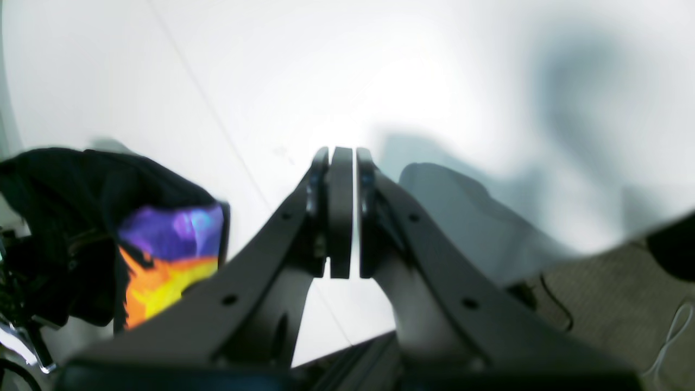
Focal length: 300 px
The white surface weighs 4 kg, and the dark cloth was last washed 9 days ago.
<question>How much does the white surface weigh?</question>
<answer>The white surface weighs 4 kg.</answer>
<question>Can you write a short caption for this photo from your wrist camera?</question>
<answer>A robot gripper reaches over a white surface beside a crumpled dark cloth with a colorful print.</answer>
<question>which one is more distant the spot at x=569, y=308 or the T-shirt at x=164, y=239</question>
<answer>the spot at x=569, y=308</answer>
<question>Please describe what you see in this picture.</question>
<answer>Your dark gripper is over a glossy white surface with a crumpled black cloth printed in purple, orange and yellow on the left, and there is a brownish floor with cables at the lower right.</answer>
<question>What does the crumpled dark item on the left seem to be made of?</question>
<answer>It seems to be made of soft fabric.</answer>
